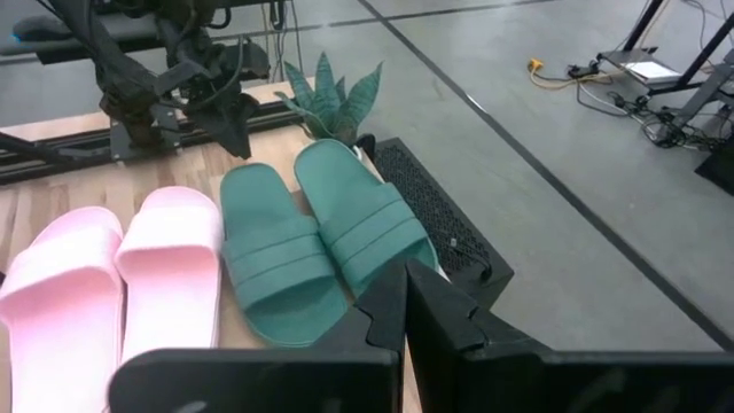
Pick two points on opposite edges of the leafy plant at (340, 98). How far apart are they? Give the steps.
Actual span ≈ 13.1 cm
Edges: (293, 89), (371, 105)
Span in the image = √((371 − 293)² + (105 − 89)²) = 80 px
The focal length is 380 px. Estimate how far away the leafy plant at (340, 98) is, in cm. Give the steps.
Distance = focal length × actual span ÷ span in the image = 380 × 13.1 ÷ 80 = 62.2 cm
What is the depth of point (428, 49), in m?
2.899
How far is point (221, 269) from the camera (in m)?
0.398
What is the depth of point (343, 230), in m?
0.387
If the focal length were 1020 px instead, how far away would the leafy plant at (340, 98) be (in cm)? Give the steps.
Distance = focal length × actual span ÷ span in the image = 1020 × 13.1 ÷ 80 = 167.0 cm
